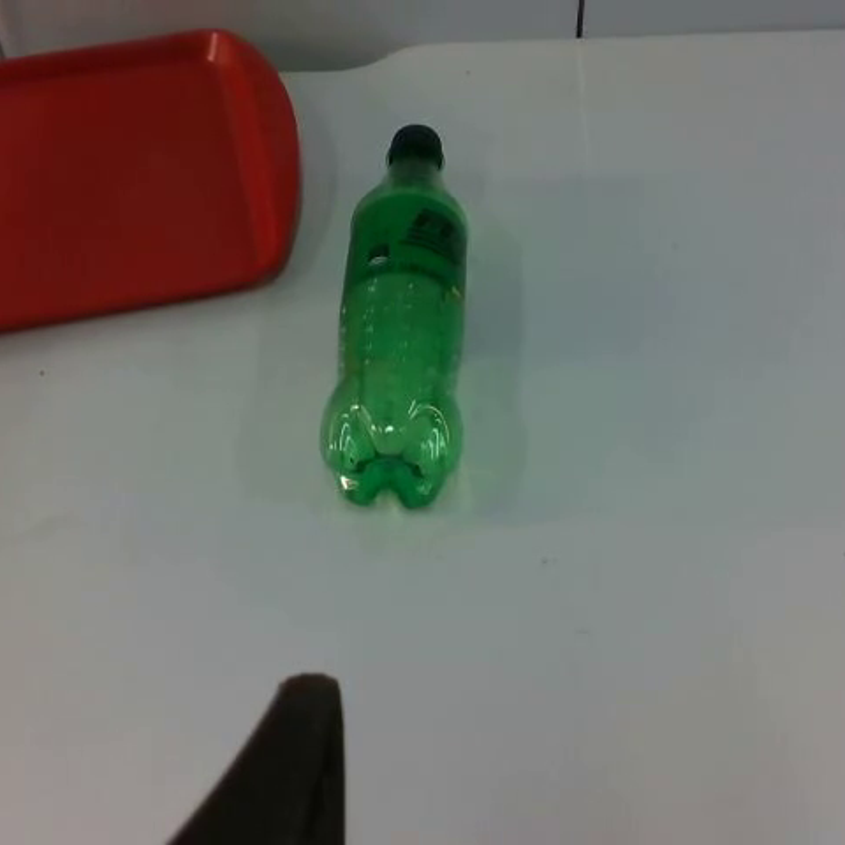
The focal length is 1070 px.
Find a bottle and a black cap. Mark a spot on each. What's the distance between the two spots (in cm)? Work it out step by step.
Bottle: pixel (393, 418), depth ≈ 45.4 cm
Black cap: pixel (416, 141), depth ≈ 59.5 cm
Difference in the image plane ≈ 15.8 cm
Depth difference = 59.5 - 45.4 = 14.1 cm
Straight-line distance = √(difference in the image plane² + depth difference²) = √(15.8² + 14.1²) = 21.2 cm
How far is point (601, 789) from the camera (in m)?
0.398
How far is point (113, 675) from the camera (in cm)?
43.9
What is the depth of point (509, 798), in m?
0.398
